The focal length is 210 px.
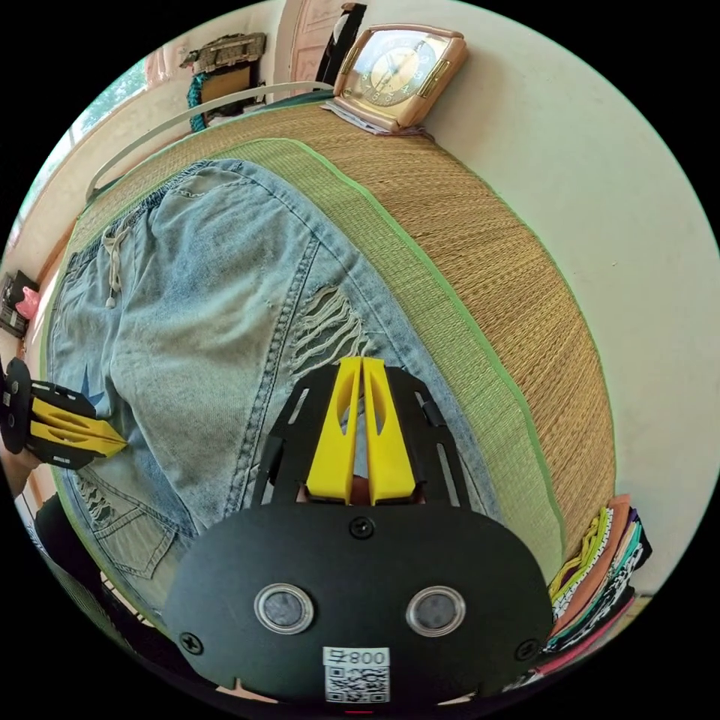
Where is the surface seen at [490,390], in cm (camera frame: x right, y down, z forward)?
(14.9, 2.7, 20.8)

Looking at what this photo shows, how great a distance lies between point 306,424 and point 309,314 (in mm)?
132

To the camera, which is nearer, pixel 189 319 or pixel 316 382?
pixel 316 382

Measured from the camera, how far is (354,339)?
7.50 inches

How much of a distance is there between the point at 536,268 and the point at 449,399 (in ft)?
1.03

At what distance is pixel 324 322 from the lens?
18.9 cm

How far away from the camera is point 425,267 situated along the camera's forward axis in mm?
224

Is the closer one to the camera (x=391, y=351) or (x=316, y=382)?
(x=316, y=382)

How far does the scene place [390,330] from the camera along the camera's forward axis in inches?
7.74

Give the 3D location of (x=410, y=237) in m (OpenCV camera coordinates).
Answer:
(0.066, -0.162, 0.232)

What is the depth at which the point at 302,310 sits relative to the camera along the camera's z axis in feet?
0.62

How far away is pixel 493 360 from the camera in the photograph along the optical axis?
0.22 metres

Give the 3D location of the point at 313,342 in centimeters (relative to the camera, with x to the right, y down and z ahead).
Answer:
(-3.9, -2.1, 18.5)

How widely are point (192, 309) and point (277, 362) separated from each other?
0.366 feet

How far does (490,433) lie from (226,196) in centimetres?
44.2

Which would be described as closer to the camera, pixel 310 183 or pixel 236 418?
pixel 236 418

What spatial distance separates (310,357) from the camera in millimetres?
182

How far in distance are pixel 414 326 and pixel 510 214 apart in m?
0.38

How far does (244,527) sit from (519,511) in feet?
1.05

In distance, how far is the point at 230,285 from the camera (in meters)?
0.18

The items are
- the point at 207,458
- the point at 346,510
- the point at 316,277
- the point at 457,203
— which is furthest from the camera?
the point at 457,203

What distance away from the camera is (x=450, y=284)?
8.89 inches

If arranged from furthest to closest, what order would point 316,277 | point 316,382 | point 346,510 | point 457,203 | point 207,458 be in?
point 457,203
point 316,277
point 207,458
point 316,382
point 346,510
